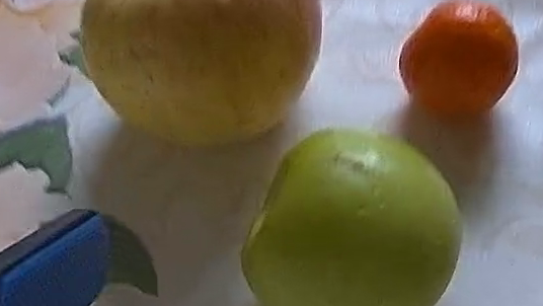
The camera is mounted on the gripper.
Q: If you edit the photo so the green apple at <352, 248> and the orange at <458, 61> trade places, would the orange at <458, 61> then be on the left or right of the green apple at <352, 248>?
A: Left.
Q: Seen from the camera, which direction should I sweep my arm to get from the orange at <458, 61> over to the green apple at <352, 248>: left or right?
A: Left.
